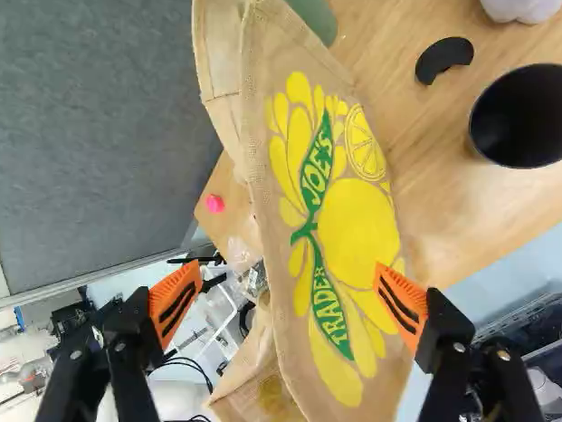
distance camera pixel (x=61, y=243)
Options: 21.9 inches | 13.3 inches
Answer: 21.9 inches
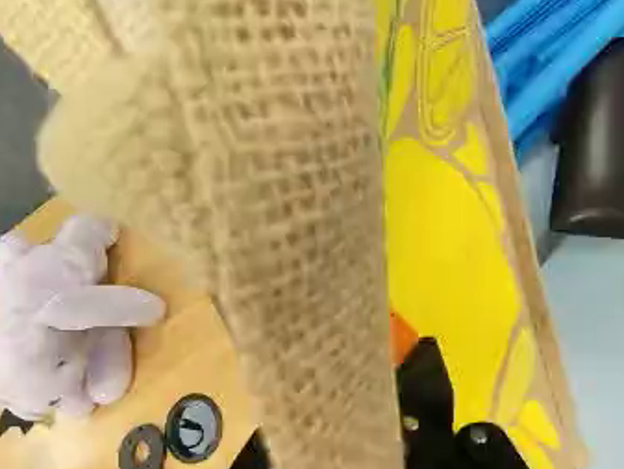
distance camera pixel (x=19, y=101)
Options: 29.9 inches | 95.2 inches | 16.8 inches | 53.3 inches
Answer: 29.9 inches
